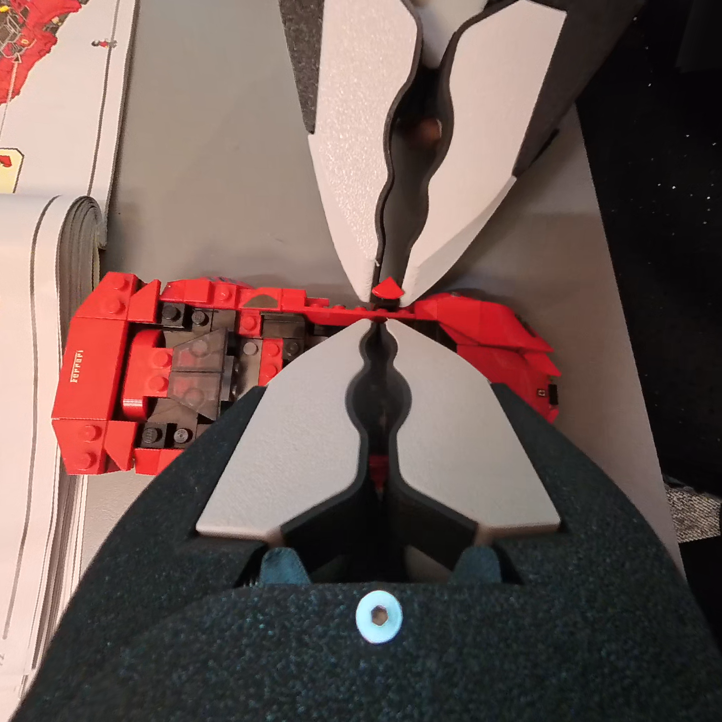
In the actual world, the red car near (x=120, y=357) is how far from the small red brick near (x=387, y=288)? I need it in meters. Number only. 0.090
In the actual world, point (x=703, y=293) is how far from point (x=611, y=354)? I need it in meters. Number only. 0.054
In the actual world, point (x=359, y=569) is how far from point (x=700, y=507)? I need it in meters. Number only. 0.971
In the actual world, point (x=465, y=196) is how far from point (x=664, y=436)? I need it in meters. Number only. 0.183
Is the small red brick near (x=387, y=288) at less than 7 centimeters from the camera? no
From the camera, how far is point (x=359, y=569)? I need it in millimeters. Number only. 145
